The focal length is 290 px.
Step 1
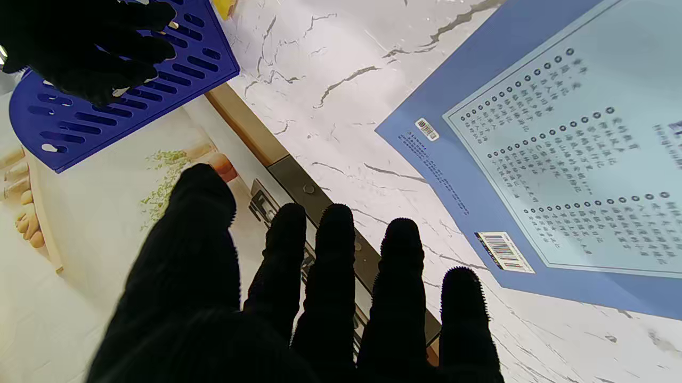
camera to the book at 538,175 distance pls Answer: Roughly 5.1 in.
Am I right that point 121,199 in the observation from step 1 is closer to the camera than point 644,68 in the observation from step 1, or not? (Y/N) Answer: N.
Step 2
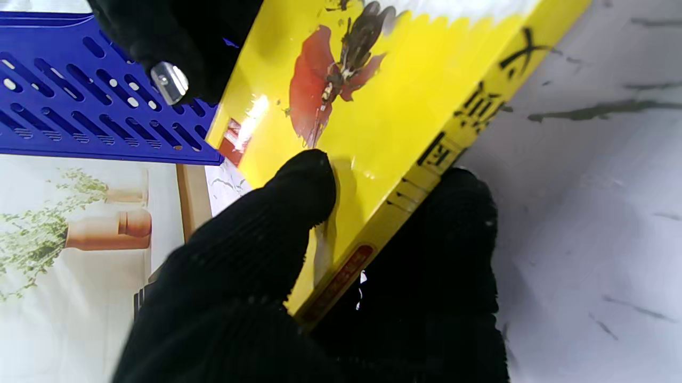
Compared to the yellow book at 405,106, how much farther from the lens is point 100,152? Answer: Roughly 9.6 in.
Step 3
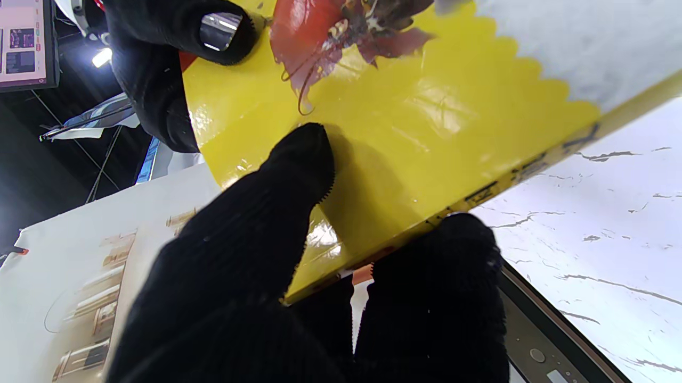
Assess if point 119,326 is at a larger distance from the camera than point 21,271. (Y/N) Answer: N.
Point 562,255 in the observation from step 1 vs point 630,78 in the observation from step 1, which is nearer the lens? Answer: Point 630,78 in the observation from step 1.
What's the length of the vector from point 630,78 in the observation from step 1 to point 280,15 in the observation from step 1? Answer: Roughly 10.0 in.
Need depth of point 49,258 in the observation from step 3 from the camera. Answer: Roughly 35.5 in.
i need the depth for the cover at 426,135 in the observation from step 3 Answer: Roughly 3.7 in.
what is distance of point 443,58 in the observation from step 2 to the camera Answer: Roughly 3.1 in.
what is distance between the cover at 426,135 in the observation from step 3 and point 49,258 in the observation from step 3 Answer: Roughly 48.7 in.
